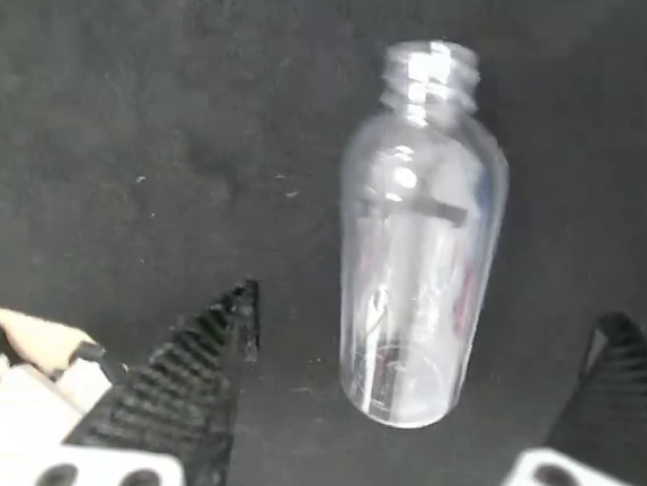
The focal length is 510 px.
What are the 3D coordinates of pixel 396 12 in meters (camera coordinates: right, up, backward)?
(0.020, 0.062, -0.138)

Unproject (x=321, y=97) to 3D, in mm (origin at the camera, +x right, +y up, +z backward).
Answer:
(-1, 43, -151)

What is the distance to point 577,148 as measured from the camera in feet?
0.503

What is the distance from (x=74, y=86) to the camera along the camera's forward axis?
0.514 feet

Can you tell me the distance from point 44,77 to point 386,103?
0.106 meters

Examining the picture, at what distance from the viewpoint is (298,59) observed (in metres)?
0.146

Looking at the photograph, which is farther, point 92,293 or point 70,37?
point 92,293

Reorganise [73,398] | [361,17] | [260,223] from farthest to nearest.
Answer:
[73,398]
[260,223]
[361,17]

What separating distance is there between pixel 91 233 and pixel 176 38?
0.270 ft

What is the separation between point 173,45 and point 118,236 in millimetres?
75

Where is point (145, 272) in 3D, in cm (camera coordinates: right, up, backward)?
(-6.8, -1.1, -19.5)

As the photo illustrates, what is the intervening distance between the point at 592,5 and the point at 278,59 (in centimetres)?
8.4

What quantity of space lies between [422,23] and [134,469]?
0.410 feet

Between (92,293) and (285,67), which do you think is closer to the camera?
(285,67)

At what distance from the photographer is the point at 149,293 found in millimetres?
201

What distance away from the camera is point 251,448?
25.3 centimetres

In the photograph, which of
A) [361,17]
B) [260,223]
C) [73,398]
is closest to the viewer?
[361,17]

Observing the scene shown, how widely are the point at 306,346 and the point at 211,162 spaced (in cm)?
8.6

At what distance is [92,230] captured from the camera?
7.36 inches

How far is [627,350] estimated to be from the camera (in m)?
0.098

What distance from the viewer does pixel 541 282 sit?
181 mm

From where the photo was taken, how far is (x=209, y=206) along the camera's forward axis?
6.92 inches

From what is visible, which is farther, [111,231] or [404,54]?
[111,231]
